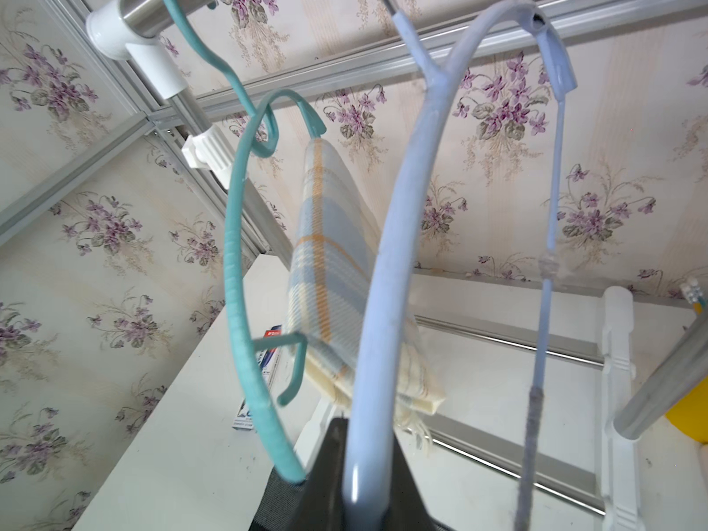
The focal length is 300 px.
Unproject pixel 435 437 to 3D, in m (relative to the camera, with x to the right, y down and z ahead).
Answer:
(0.116, 0.230, 0.426)

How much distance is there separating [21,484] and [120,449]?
0.143 meters

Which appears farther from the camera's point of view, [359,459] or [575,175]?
[575,175]

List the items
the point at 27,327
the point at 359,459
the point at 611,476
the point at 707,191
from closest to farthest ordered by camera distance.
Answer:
the point at 359,459
the point at 611,476
the point at 707,191
the point at 27,327

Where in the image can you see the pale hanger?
(386, 275)

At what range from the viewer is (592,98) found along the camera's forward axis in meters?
0.334

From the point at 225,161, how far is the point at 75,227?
47.0cm

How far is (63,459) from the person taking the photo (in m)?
0.556

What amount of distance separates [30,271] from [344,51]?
0.603 meters

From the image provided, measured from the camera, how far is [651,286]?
45.8 cm

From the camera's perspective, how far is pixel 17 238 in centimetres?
48.0

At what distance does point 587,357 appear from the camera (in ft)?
1.295

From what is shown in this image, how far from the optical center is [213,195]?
729 mm

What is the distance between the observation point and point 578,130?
0.361 m

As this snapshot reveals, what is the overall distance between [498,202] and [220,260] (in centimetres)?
67.6

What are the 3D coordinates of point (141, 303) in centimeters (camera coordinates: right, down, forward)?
(-46.0, 7.6, 64.5)

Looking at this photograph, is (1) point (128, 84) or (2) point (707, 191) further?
(1) point (128, 84)

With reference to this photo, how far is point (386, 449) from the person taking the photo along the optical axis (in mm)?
63
